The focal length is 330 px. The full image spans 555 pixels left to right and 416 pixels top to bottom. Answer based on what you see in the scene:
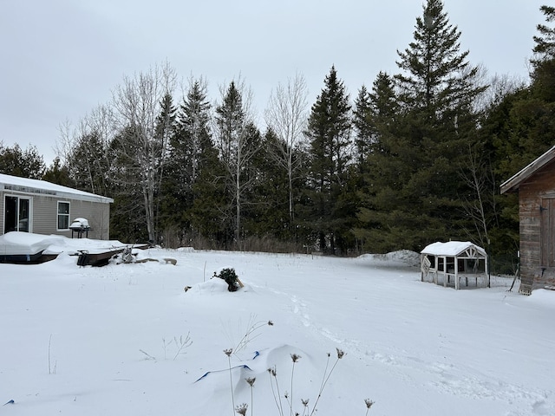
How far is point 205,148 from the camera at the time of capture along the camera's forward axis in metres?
24.2

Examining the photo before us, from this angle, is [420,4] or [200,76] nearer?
[420,4]

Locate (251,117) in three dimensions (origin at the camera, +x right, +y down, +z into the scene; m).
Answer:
(-1.90, -6.51, 23.73)

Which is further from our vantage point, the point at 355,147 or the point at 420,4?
the point at 355,147

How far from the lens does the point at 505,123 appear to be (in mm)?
13703

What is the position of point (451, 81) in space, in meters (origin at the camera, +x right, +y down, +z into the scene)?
(7.37, -5.35, 14.00)

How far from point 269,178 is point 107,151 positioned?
1465 centimetres

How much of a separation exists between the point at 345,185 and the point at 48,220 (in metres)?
15.5

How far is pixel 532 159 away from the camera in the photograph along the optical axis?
1090 cm

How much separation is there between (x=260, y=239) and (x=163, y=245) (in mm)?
5778

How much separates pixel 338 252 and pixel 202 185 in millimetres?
10085

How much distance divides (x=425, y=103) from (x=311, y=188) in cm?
949

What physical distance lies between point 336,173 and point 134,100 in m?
13.7

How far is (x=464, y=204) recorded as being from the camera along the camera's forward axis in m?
12.8

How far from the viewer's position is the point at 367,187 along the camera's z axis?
696 inches

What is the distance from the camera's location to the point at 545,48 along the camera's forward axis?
1125 centimetres

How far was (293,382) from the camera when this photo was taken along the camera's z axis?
2721 millimetres

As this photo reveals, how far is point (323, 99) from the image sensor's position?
2233 centimetres

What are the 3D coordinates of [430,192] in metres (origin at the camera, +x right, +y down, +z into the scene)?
(6.29, -0.62, 13.59)

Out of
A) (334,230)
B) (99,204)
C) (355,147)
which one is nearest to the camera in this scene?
(99,204)

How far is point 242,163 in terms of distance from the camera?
22.7 meters

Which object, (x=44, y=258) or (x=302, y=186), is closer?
(x=44, y=258)

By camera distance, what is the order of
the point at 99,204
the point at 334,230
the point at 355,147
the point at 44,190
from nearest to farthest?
1. the point at 44,190
2. the point at 99,204
3. the point at 334,230
4. the point at 355,147
